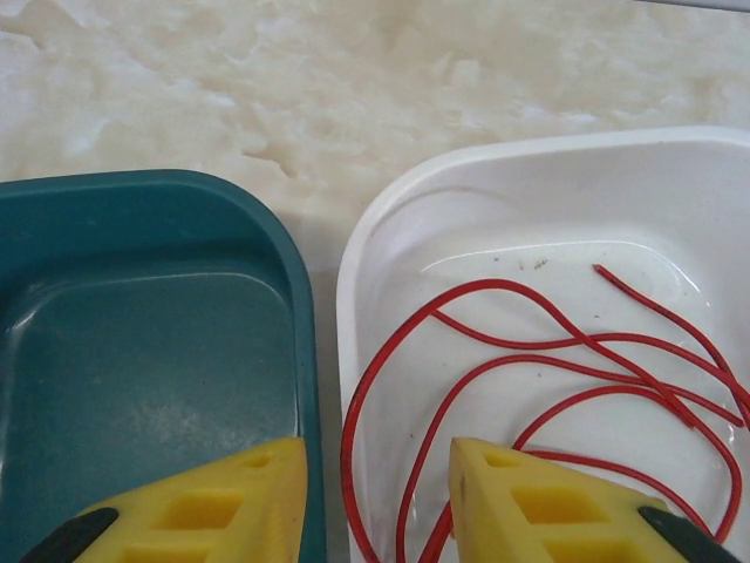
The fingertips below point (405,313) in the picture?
yes
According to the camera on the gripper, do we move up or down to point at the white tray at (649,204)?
up
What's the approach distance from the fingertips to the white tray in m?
0.103
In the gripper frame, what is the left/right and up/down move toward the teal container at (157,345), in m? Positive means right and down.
-0.095, +0.038
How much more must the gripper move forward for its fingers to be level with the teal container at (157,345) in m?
0.101
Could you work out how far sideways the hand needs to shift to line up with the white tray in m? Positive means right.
+0.105
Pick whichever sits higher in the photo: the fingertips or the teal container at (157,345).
the teal container at (157,345)
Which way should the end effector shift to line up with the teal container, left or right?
left
